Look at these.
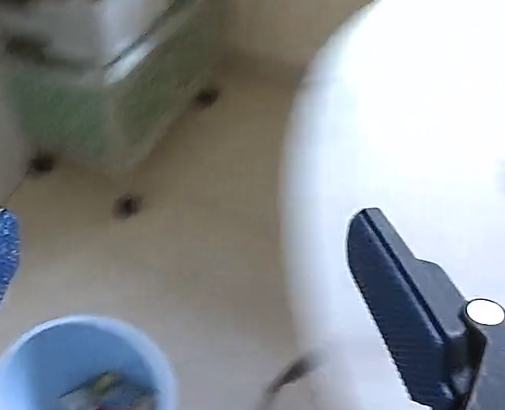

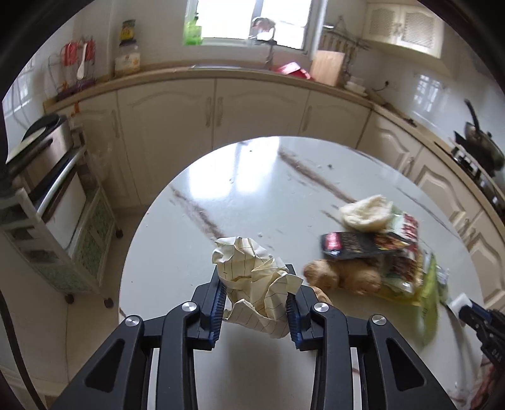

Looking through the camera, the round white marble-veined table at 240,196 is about 22.5 centimetres away.
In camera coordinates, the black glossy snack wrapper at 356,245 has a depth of 15.8 centimetres.
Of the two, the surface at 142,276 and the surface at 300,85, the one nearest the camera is the surface at 142,276.
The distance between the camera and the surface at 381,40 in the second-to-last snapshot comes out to 32.4 centimetres.
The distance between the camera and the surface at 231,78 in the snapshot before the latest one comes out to 140.6 centimetres.
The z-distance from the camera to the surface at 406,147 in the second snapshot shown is 73.7 centimetres.
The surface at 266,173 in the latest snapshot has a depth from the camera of 26.4 centimetres.
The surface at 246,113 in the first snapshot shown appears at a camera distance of 132.0 centimetres.
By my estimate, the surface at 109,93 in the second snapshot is 54.6 centimetres from the camera.
